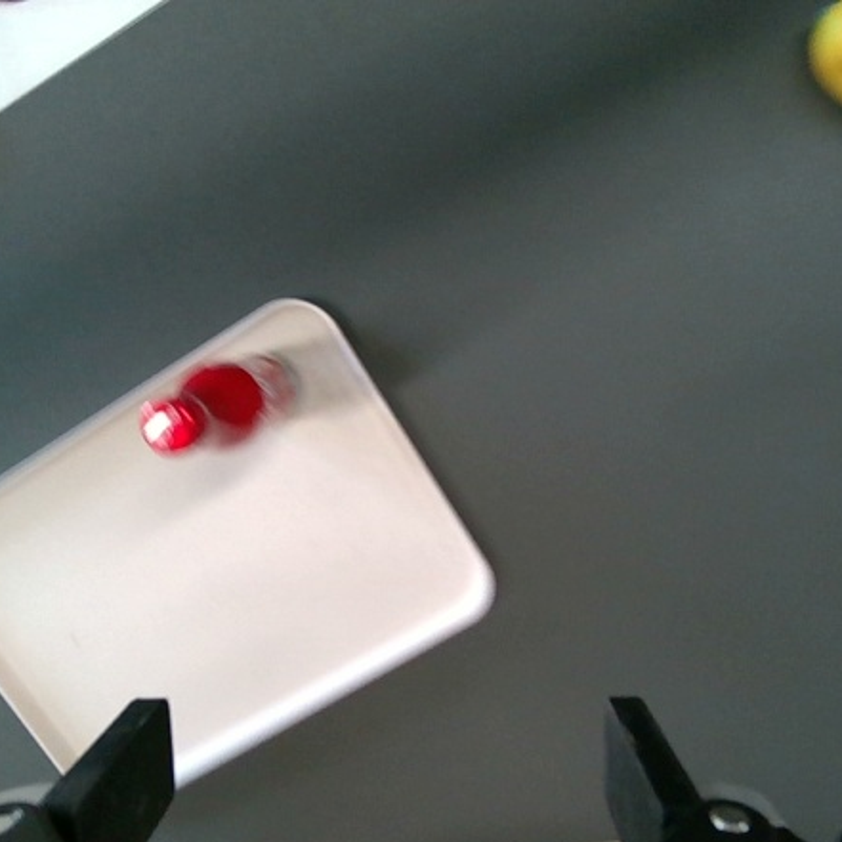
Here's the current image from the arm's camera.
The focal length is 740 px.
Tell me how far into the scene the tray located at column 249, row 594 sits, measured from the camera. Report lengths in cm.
54 centimetres or so.
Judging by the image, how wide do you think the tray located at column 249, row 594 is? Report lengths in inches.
Approximately 14 inches.
